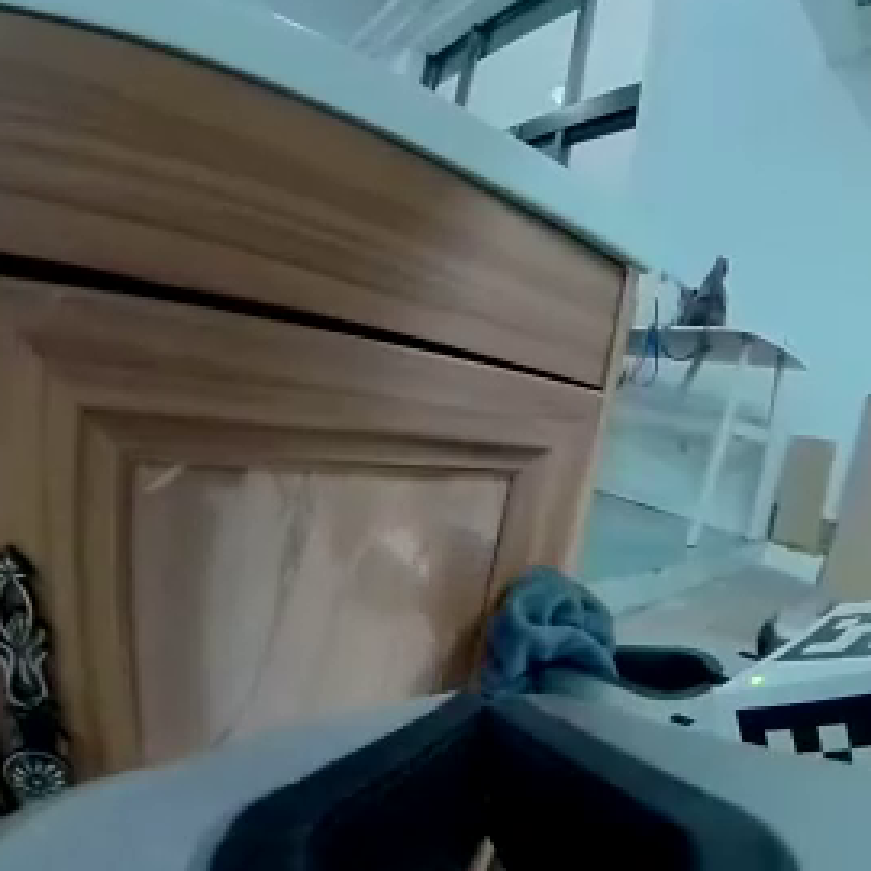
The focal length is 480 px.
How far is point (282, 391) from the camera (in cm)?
16.1
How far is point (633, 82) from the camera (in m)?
2.972
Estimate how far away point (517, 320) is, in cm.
22.3
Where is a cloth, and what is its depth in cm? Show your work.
Pixel: (550, 617)
Endpoints: (548, 569), (548, 666)
Size in pixels = 666 - 569 = 97 px
True size: about 4.9 cm
Distance from the camera = focal length * true size / size in pixels = 480 * 4.9 / 97 = 24.2 cm
